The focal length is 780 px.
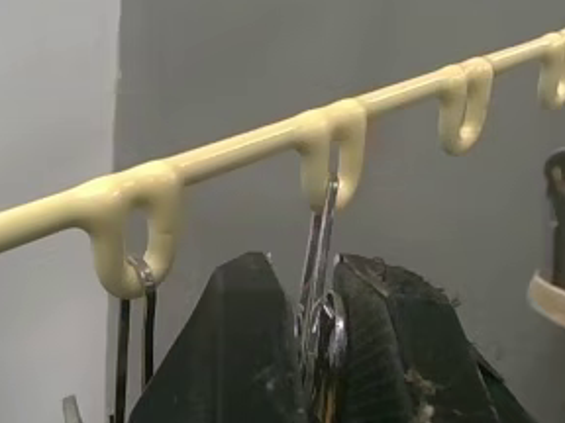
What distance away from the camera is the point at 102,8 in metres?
0.896

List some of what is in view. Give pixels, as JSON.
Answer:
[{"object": "silver clip", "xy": [318, 224]}]

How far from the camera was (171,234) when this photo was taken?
110 millimetres

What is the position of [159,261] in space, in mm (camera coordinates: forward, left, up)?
(110, 18, -7)

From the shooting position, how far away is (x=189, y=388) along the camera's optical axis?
7.1 cm

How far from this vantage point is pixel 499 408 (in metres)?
0.071

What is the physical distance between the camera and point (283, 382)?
71mm

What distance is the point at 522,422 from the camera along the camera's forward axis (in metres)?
0.070

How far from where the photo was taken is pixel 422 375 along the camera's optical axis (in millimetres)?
72

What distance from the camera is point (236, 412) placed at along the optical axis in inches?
2.63

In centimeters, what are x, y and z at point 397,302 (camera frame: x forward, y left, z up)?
(8.3, -1.2, -1.0)

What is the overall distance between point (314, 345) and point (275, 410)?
2.5 centimetres
